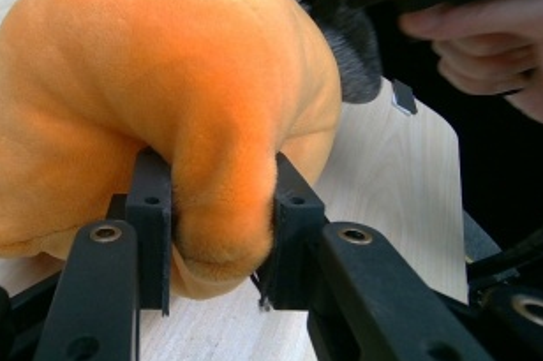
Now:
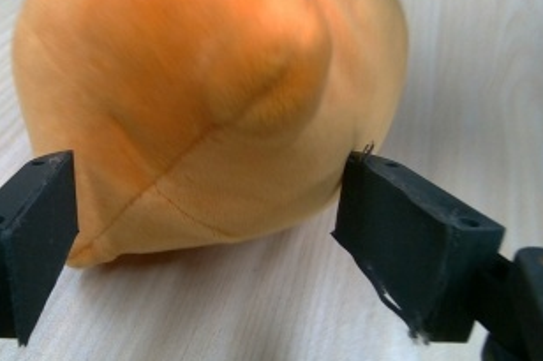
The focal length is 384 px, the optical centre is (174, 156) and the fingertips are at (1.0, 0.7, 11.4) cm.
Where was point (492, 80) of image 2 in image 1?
[361, 184]
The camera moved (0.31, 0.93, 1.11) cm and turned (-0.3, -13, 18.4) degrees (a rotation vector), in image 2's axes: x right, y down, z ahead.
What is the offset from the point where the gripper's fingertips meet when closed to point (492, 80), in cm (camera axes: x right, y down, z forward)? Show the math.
Match in image 1: (361, 184)
Lens distortion: small, but the shift is too small to rely on once the turn is undone
Depth ≈ 21.3 cm
Right of the camera ≈ 17.9 cm
Down from the camera ≈ -4.3 cm
From the fingertips = (right, down, depth) - fingertips = (17.9, -4.3, 21.3) - (1.0, 0.7, 11.4) = (16.9, -5.0, 9.9) cm
Between the fingers? no
